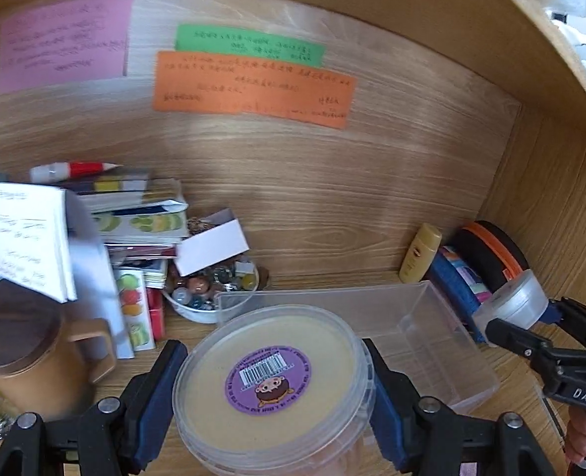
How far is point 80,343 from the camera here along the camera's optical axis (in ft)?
0.672

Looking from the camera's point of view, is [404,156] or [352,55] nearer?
[352,55]

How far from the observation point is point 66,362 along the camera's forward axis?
165mm

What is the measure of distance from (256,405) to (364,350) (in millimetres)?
38

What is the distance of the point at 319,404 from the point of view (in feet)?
0.252

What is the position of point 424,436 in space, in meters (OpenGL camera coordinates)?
(0.035, -0.050, -0.061)

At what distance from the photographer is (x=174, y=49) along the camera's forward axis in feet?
0.750

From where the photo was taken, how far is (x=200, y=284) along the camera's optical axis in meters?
0.282

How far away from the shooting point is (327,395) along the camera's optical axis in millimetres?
79

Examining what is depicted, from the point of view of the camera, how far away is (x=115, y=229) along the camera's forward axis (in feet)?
0.688

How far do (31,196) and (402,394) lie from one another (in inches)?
6.90

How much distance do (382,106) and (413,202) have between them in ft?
0.528

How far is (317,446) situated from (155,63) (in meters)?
0.306

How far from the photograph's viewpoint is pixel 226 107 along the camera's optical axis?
28.1 centimetres

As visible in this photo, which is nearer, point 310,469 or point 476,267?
point 310,469

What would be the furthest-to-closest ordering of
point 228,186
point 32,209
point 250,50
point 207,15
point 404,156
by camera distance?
point 404,156, point 228,186, point 250,50, point 207,15, point 32,209

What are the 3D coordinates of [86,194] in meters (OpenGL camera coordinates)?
(-0.182, 0.043, -0.224)
